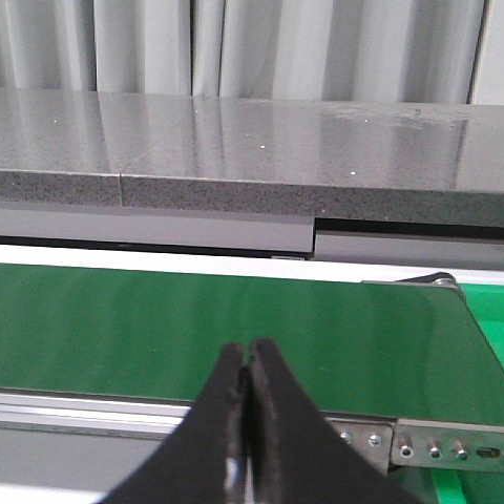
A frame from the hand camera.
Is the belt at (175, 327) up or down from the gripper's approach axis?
Down

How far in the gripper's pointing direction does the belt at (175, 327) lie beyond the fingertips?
8.3 in

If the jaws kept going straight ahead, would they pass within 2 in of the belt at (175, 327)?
No

